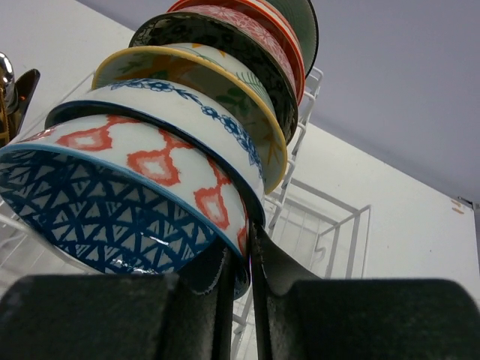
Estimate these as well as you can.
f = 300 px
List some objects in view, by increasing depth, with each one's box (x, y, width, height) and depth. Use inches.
- blue and white bowl: [45, 79, 221, 146], 4.5 in
- yellow rimmed bowl: [92, 44, 195, 150], 5.6 in
- black patterned bowl: [129, 11, 169, 134], 6.1 in
- blue and white bowl: [0, 115, 248, 159], 6.4 in
- white wire dish rack: [0, 68, 370, 292], 20.0 in

